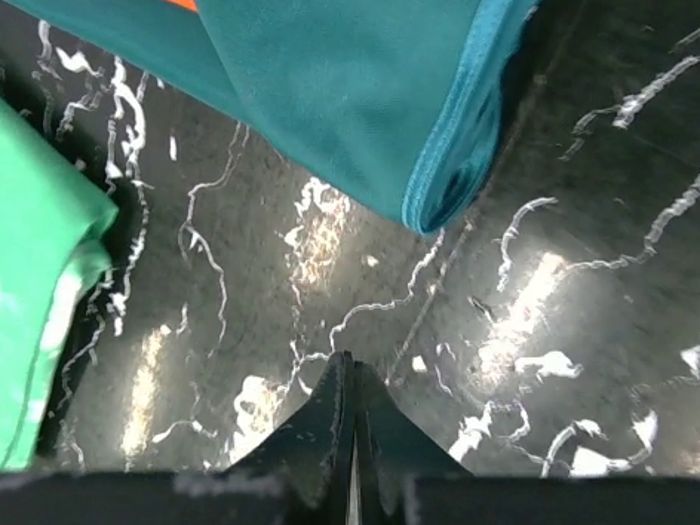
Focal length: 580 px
Which one's nearer, pixel <171, 181> or pixel <432, 110>? Tell me briefly. Should be pixel <432, 110>.
Camera-to-pixel <383, 54> range? Tell me briefly. 0.191 meters from the camera.
Can you tell how far pixel <34, 390> is from the camera? Answer in a sentence. I'd estimate 0.328 meters.
Distance of pixel <329, 338> from camera < 0.6 meters? yes
Let me check the distance from pixel <171, 181> to pixel <383, 54>. Tell me briefly. About 0.123 meters apart.
